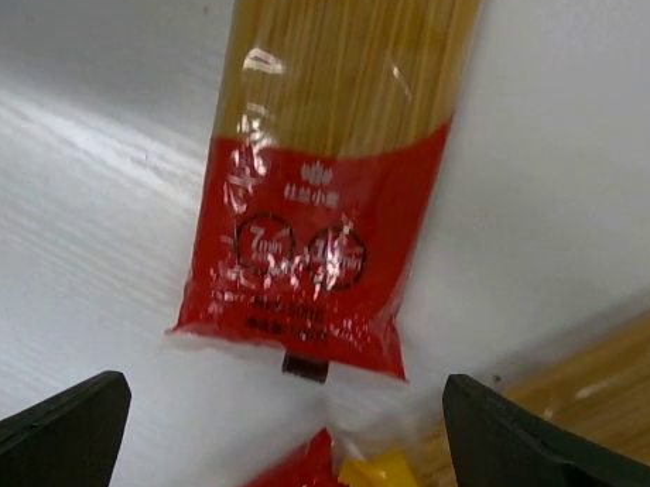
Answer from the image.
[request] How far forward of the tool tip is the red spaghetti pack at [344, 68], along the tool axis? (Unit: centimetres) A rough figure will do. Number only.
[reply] 10
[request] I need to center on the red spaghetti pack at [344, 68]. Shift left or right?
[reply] right
